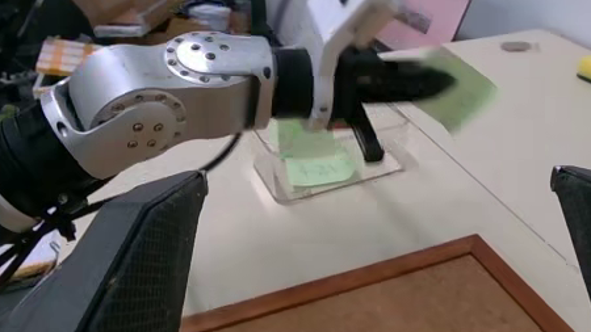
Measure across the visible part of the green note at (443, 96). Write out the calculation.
True span ≈ 4.8 cm
Opposite edges: (430, 114), (469, 65)
Span in the image = √((469 - 430)² + (114 - 65)²) = 63 px
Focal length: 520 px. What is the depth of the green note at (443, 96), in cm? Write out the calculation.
Distance = focal length × true span / span in the image = 520 × 4.8 / 63 = 39.6 cm
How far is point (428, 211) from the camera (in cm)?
46.9
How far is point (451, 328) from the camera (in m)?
0.338
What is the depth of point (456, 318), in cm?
34.5
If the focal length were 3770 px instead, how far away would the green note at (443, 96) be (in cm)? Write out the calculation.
Distance = focal length × true span / span in the image = 3770 × 4.8 / 63 = 287.2 cm
